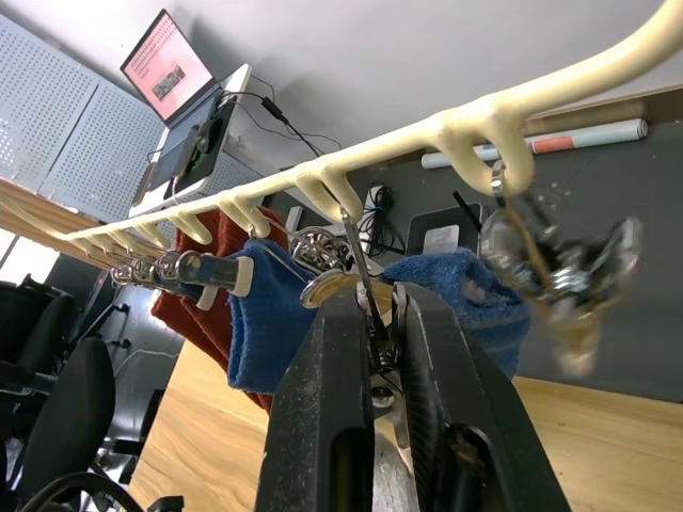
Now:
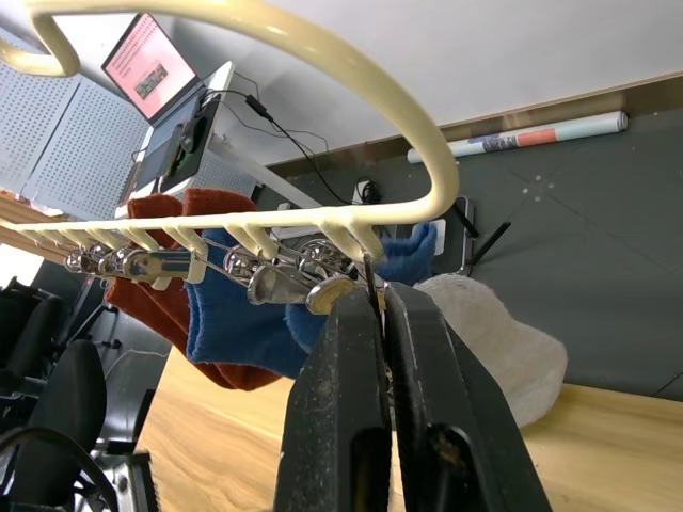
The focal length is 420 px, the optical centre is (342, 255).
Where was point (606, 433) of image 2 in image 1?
[636, 442]
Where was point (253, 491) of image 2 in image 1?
hidden
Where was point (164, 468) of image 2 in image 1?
[173, 467]
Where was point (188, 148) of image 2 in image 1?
[203, 149]
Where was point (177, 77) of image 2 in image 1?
[194, 79]
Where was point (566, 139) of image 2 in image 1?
[583, 146]
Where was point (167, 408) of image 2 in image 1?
[177, 406]
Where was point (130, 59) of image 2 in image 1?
[149, 60]
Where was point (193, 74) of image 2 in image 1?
[210, 76]
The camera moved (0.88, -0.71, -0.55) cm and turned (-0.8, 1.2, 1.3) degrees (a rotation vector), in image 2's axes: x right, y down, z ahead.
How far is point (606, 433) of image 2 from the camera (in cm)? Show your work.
Same point in image 1: (636, 442)
Lens distortion: small
Without the rotation = (636, 442) rotated by (0.8, -1.2, -1.3) degrees = (625, 426)
Parallax in x = 625 − 606 = 19 px
Pixels from centre = 625 − 342 = 283 px
Depth = (focal length × move right − pixels from centre × move ahead) / parallax = (420 × 0.88 − 283 × (-0.55)) / 19 = (369.6 − (-155.65)) / 19 = 525.25 / 19 = 27.6 cm
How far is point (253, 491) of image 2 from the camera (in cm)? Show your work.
Same point in image 1: hidden, so can't triangulate
Depth ≈ 46.7 cm
